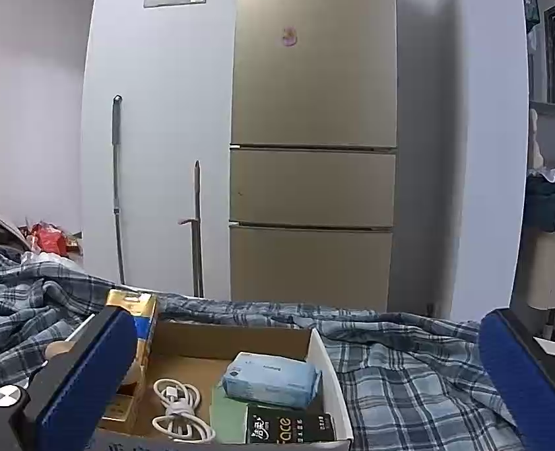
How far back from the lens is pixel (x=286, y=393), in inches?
Around 12.7 in.
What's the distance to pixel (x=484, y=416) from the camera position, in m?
Roughly 0.290 m from the viewpoint.
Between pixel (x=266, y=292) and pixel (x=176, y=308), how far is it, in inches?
Close to 33.0 in.
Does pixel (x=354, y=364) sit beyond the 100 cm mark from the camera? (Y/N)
N
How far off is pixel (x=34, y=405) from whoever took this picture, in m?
Around 0.070 m.
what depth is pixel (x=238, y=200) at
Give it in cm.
It's roughly 130.7 cm from the lens.
